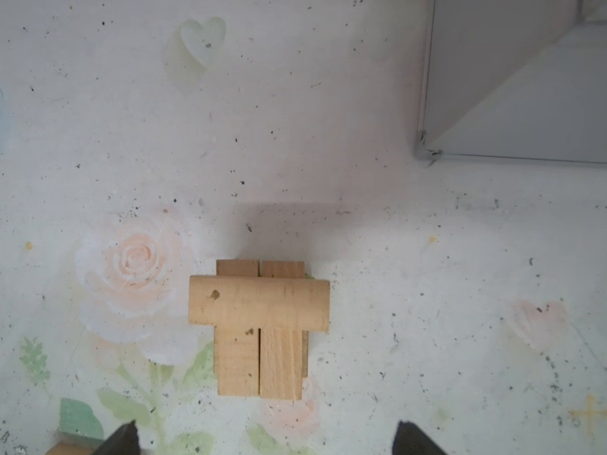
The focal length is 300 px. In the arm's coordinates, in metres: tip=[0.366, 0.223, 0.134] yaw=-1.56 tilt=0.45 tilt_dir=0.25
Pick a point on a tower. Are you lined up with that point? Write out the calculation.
Tower: pixel (258, 326)
Going straight down, the gripper lands at: (279, 355)
Gap right in the picture ≈ -0.011 m
Gap up in the picture ≈ 0.018 m
Picture right, in the arm's axes = (cos(yaw), sin(yaw)) = (cos(-1.56), sin(-1.56)) = (0.011, -1.000)
Picture up, in the arm's axes = (-sin(yaw), cos(yaw)) = (1.000, 0.011)
Move = gap right × picture right + gap up × picture up = -0.011 × (0.011, -1.000) + 0.018 × (1.000, 0.011) = (0.018, 0.011) m
New position = tip + move = (0.366, 0.223) + (0.018, 0.011) = (0.384, 0.234) m
Length of the move = √(0.018² + 0.011²) = 0.021 m
Lined up (within 0.02 m)? 0.021 ≥ 0.02, so no
